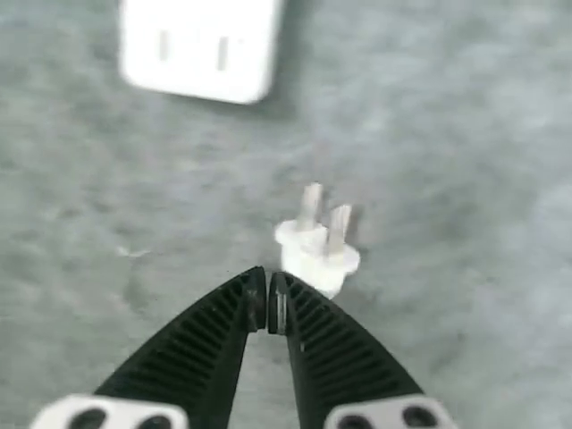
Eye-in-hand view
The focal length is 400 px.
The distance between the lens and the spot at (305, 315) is 4.1 inches.
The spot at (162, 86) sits 3.5 inches from the camera.
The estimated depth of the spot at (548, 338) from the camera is 5.6 inches.
